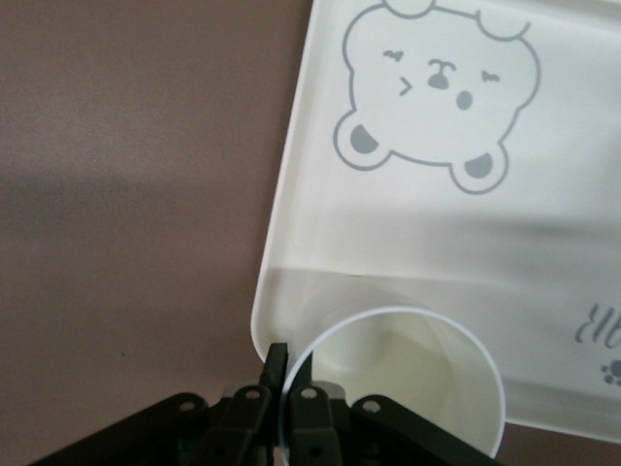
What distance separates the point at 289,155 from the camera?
0.191 m

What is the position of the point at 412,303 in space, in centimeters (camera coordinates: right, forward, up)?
(4.6, 17.3, -3.0)

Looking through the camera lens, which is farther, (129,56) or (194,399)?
(129,56)

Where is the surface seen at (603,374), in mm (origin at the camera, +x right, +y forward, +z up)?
(166, 213, -78)

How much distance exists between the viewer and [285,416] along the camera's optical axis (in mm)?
125

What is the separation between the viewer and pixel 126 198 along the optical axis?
0.651ft

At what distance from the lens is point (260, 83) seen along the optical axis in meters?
0.193

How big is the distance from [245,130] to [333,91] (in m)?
0.050

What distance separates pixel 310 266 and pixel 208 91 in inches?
4.14

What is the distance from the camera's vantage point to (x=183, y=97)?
0.193 m

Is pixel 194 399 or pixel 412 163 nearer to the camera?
pixel 194 399

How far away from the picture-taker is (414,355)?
19.2 cm

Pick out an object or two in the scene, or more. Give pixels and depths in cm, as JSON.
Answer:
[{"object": "tray", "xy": [426, 244], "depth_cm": 20.2}]

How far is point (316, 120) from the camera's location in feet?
0.633

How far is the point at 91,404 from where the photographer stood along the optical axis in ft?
0.691

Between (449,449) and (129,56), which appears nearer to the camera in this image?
(449,449)

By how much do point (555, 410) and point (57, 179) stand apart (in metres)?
0.303

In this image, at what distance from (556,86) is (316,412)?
0.199m
